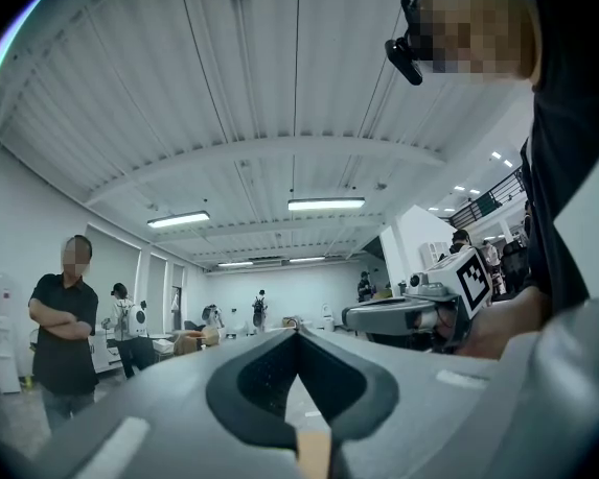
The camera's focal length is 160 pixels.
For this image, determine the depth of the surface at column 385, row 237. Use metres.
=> 3.83
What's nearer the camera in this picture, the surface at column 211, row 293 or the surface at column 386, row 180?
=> surface at column 386, row 180
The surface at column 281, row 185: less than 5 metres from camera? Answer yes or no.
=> yes
